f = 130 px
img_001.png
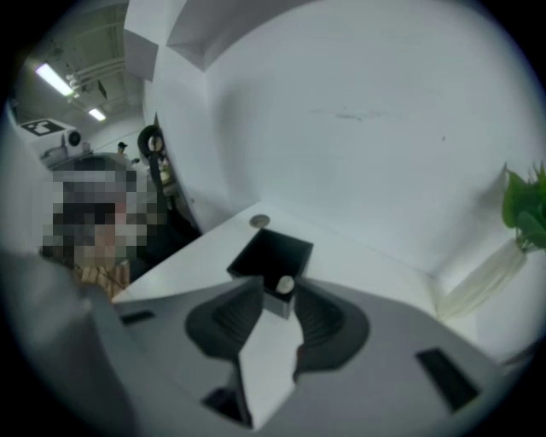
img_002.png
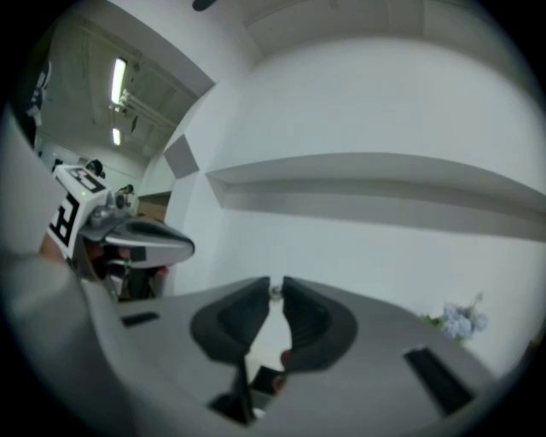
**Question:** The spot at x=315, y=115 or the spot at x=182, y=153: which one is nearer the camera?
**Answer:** spot at x=315, y=115

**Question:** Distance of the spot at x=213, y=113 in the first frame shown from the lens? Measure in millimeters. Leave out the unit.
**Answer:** 432

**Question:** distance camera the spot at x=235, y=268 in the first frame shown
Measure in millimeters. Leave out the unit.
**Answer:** 155

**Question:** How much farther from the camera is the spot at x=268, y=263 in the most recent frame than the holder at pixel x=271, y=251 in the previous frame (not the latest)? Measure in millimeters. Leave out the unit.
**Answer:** 280

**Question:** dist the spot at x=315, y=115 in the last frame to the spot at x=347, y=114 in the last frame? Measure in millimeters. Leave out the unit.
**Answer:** 105

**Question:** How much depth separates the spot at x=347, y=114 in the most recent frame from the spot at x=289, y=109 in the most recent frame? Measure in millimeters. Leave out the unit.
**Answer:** 119

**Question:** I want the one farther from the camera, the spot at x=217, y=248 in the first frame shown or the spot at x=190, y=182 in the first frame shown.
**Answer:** spot at x=190, y=182 in the first frame shown

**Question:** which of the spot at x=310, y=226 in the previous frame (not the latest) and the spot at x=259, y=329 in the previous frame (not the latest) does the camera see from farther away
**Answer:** spot at x=310, y=226 in the previous frame (not the latest)

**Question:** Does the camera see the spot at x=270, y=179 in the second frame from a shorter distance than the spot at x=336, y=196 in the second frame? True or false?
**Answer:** False.

